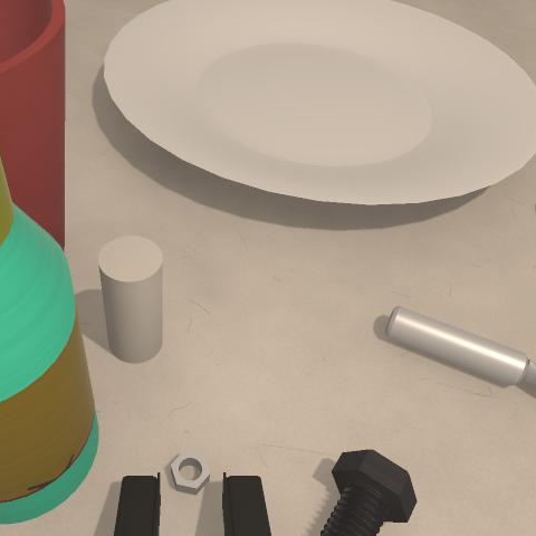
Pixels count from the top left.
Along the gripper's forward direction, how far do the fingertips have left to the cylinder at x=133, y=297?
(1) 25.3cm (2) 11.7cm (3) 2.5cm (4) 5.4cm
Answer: (3) 2.5cm
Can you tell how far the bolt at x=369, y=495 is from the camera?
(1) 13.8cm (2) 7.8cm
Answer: (1) 13.8cm
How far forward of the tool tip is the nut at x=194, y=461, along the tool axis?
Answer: 0.9cm.
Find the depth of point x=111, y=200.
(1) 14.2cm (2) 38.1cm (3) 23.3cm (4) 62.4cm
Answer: (3) 23.3cm
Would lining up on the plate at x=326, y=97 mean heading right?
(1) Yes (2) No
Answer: (1) Yes
